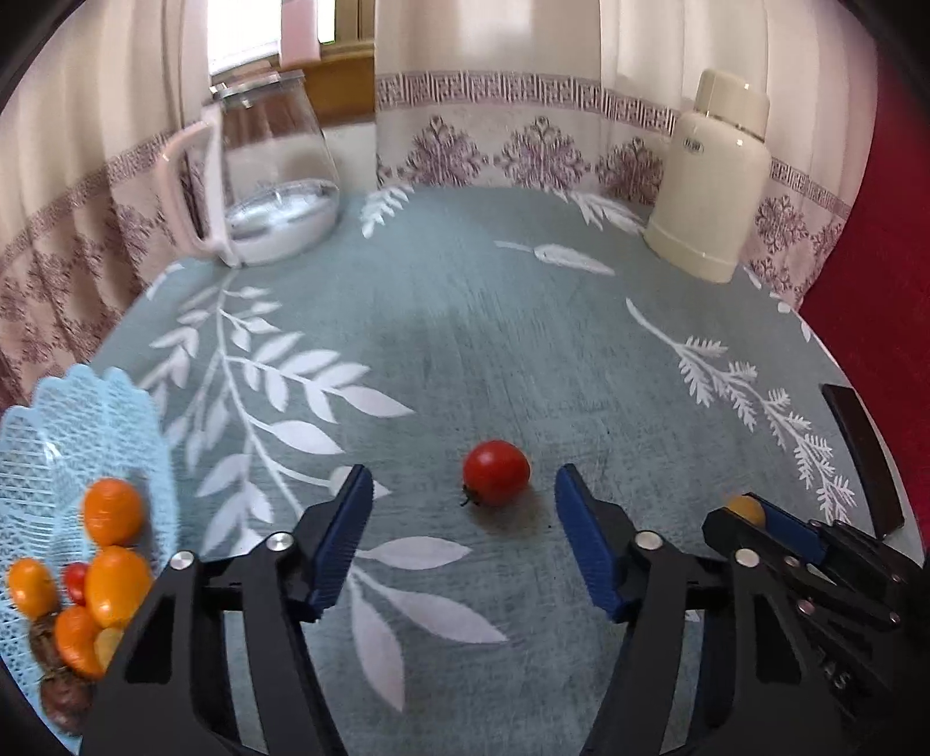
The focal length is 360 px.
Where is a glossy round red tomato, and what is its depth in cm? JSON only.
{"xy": [496, 471], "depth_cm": 14.5}
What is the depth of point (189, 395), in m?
0.186
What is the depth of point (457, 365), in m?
0.213
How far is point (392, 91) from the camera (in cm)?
33.8
